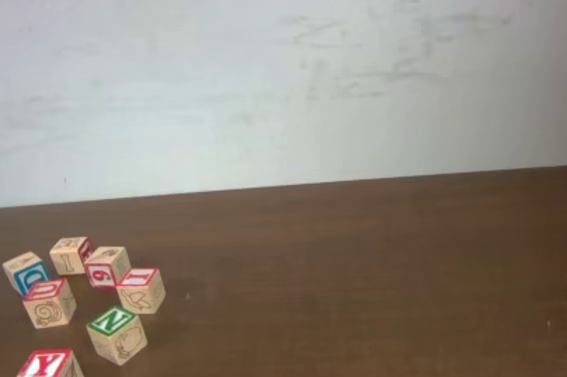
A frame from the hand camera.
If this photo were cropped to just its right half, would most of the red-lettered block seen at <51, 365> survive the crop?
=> no
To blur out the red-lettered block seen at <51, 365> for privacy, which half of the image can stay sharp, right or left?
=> right
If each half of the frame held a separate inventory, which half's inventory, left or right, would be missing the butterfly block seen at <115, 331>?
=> right
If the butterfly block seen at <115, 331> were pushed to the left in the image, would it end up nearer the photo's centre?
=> no
